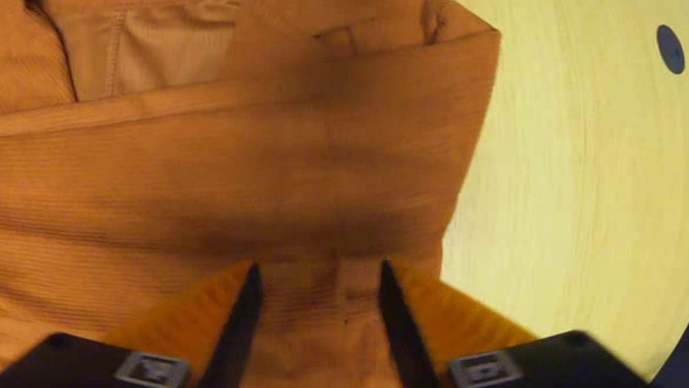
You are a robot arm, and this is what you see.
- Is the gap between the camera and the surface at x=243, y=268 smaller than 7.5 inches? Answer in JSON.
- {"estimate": true}
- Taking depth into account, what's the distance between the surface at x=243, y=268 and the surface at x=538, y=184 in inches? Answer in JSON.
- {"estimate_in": 7.2}
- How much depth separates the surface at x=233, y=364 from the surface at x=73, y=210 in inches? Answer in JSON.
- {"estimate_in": 3.1}
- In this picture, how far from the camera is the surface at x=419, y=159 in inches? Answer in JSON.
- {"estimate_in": 7.7}
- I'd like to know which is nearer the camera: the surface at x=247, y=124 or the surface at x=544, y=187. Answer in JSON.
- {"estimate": "surface at x=247, y=124"}
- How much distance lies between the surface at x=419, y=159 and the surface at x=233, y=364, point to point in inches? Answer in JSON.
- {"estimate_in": 5.7}
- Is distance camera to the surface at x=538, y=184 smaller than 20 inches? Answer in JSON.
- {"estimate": true}
